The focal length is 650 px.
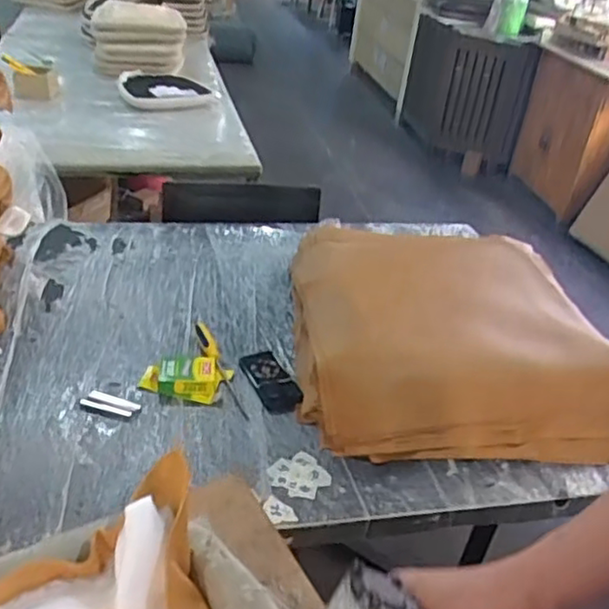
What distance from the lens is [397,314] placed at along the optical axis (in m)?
1.295

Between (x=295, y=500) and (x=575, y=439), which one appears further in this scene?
(x=575, y=439)

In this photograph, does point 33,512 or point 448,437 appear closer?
point 33,512

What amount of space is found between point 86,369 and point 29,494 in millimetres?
324

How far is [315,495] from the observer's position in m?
1.124

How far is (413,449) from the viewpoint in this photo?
120.2 cm

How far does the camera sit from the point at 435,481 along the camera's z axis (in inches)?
46.62

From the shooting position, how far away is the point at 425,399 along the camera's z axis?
3.971 feet

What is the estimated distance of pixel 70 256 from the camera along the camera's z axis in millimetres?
1666

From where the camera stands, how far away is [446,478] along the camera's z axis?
1.188 m

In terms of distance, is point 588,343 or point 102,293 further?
point 102,293

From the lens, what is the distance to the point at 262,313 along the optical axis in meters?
1.541

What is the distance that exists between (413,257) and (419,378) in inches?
14.32

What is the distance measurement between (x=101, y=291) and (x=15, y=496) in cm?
61.3

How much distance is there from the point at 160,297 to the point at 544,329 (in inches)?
34.35

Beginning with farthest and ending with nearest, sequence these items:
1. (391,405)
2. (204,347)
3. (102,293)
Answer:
(102,293) > (204,347) > (391,405)

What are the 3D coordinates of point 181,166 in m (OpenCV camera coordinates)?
(-0.486, -0.545, 2.586)

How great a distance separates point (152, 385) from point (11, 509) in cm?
34.6

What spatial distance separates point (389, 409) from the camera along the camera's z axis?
3.946 ft

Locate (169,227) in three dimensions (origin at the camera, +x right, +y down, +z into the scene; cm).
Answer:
(-37.8, -21.5, 183.1)

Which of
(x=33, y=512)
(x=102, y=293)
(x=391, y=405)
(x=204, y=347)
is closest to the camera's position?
(x=33, y=512)

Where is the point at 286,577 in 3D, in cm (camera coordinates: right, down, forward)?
(-1.8, 27.8, 66.5)

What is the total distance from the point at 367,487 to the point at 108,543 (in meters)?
0.642
